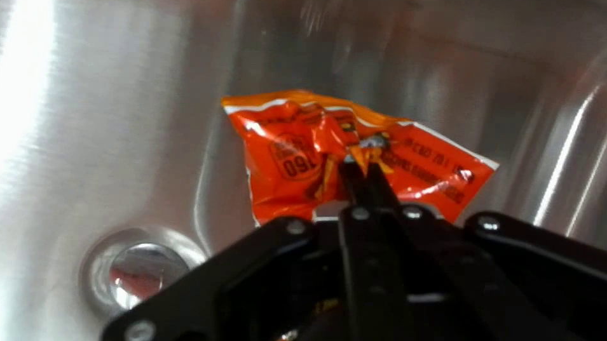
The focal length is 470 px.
Estimate depth: the surface at (380, 13). In centimeters, please. Format: JSON

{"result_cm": 20.7}

Tell me the distance from the viewpoint to the surface at (154, 17). In centimeters, please. Format: JSON

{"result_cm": 20.3}

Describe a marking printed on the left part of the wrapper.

The number 160 is printed in dark ink inside a small box.

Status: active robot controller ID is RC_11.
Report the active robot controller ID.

RC_11

Is it the snack packet near (278, 168) or the surface at (351, 335) that's closer to the camera? Format: JSON

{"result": "surface at (351, 335)"}

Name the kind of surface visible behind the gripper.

a shiny metal surface, like a sink

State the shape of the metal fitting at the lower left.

round

